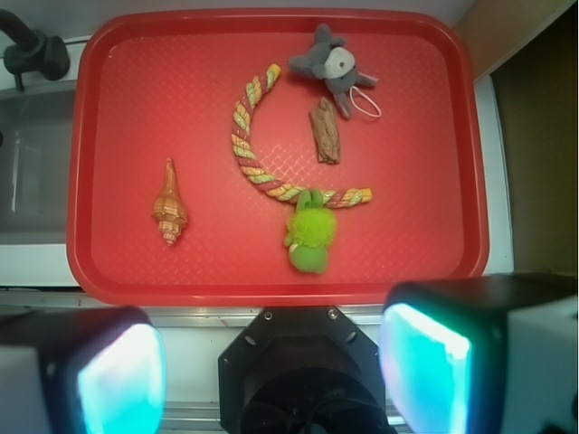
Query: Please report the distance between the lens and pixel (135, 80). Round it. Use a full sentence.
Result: Measured from the camera, pixel (135, 80) is 0.30 m away.
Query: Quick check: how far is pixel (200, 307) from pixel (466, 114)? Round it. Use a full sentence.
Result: A straight line from pixel (200, 307) to pixel (466, 114) would be 0.33 m long.
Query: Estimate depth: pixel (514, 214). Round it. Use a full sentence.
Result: The photo places pixel (514, 214) at a depth of 0.30 m.
